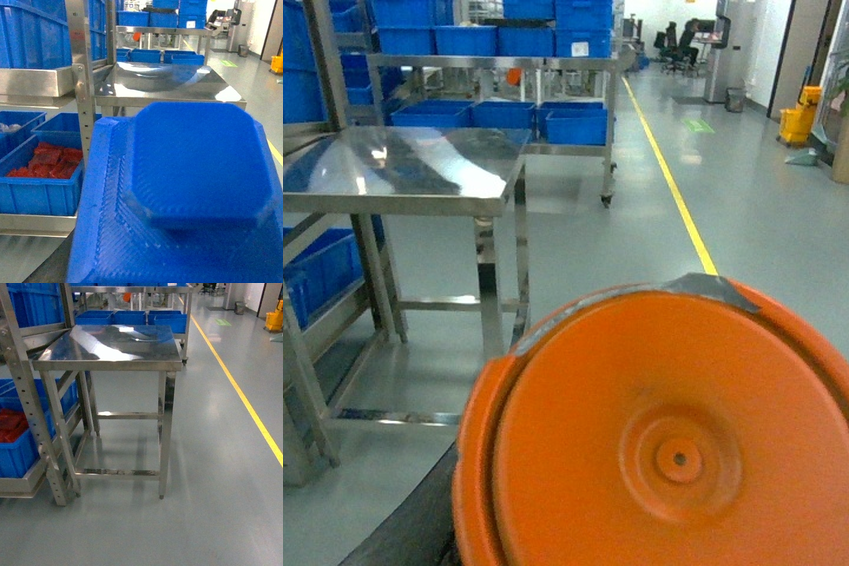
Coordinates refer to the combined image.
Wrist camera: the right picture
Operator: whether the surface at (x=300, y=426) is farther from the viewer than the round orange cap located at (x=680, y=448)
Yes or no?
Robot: Yes.
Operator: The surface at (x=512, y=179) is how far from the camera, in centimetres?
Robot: 100.3 centimetres.
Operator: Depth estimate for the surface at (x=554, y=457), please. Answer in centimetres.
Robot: 7.6 centimetres.
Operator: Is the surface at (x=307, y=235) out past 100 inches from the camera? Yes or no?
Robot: No.
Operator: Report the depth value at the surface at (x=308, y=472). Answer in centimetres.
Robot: 121.9 centimetres.
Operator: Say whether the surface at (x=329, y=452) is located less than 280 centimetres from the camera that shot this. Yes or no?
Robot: Yes.
